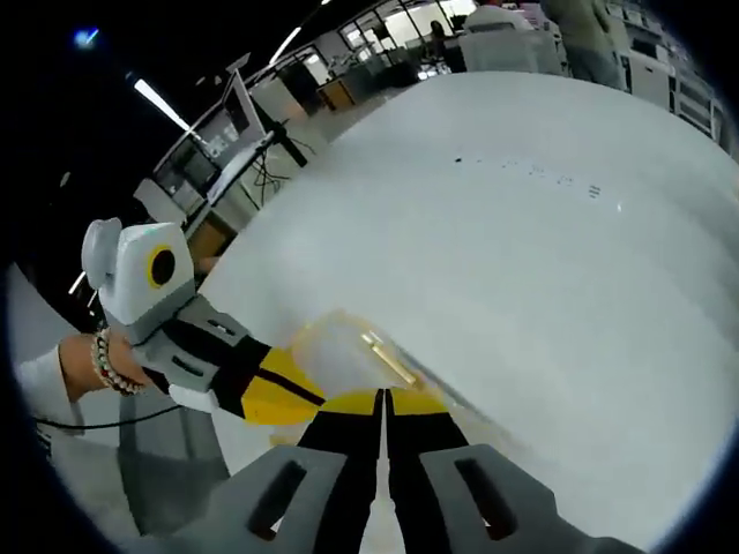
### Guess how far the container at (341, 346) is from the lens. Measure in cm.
The depth is 25.5 cm.

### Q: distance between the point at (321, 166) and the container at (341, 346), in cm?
Just about 50.7 cm.

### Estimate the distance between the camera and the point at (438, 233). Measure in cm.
Depth: 27.6 cm.

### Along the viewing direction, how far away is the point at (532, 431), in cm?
The camera is 13.1 cm from the point at (532, 431).

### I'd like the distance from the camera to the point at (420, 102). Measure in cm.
Maybe 57.4 cm.

